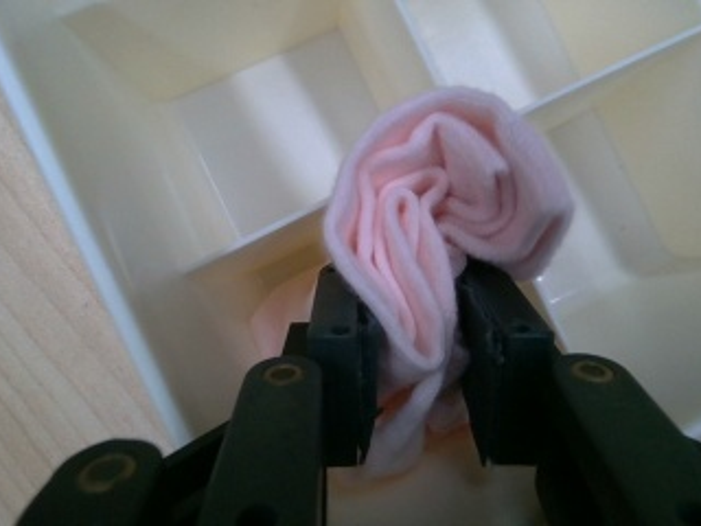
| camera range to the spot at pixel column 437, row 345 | 83 mm |
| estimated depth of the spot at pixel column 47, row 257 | 142 mm |
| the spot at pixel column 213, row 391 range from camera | 79 mm |
